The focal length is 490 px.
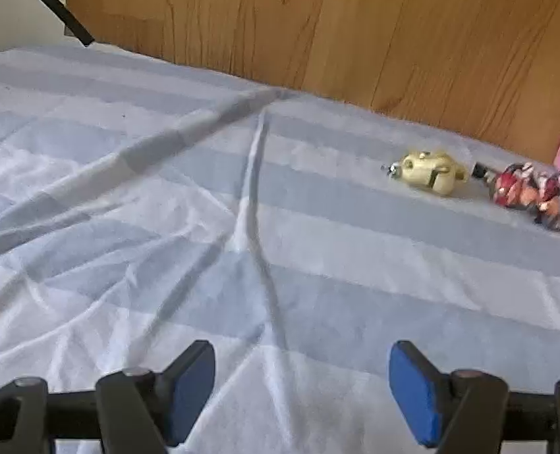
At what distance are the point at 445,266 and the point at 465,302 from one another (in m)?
0.033

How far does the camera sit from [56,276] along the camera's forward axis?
0.684 feet

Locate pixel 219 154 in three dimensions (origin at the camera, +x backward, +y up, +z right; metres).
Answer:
(-0.343, 0.051, -0.043)

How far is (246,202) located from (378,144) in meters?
0.182

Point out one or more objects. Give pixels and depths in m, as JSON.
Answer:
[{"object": "bed", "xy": [62, 182], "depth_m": 0.260}]

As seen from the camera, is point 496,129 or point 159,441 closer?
point 159,441

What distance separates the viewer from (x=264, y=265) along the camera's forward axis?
9.61 inches

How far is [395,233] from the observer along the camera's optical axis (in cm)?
29.8

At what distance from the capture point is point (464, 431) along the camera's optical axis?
7.4 cm

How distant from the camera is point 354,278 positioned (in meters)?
0.250

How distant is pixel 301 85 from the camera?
0.536 m

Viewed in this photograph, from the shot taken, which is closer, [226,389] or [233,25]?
[226,389]

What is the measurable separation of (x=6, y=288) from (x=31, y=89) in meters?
0.271

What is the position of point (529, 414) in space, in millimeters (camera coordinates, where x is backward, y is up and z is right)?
(-85, -38, 50)

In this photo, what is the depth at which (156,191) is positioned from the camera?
285 millimetres

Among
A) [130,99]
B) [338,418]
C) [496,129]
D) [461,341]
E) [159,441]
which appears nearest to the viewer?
[159,441]

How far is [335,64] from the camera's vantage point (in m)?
0.517

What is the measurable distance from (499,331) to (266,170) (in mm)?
185
